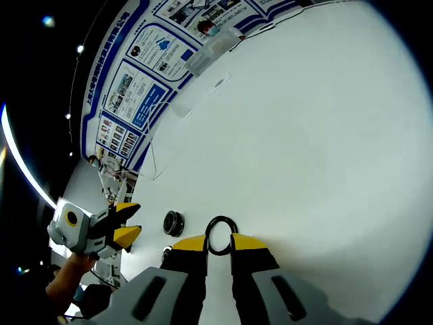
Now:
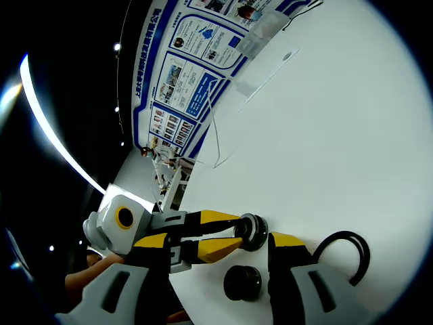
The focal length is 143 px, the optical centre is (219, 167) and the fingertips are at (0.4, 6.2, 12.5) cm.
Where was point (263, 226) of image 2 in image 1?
[180, 219]
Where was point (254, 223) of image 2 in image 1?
[174, 217]
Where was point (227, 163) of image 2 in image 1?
[164, 175]
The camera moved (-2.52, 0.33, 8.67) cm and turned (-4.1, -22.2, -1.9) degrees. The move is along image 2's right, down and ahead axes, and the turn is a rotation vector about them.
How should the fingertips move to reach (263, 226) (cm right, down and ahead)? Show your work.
In image 1: (180, 219)
Lens distortion: too large to triangulate
Depth ≈ 13.6 cm
Right of the camera ≈ 4.6 cm
Down from the camera ≈ 6.2 cm
From the fingertips = (right, down, depth) - fingertips = (4.6, 6.2, 13.6) - (0.4, 6.2, 12.5) = (4.2, 0.0, 1.1) cm
If I closed now, would that point be between the fingertips? maybe
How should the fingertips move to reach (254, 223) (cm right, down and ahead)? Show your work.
In image 1: (174, 217)
Lens distortion: too large to triangulate
Depth ≈ 13.8 cm
Right of the camera ≈ 3.7 cm
Down from the camera ≈ 5.8 cm
From the fingertips = (right, down, depth) - fingertips = (3.7, 5.8, 13.8) - (0.4, 6.2, 12.5) = (3.3, -0.4, 1.3) cm
If I closed now, would that point be between the fingertips? maybe
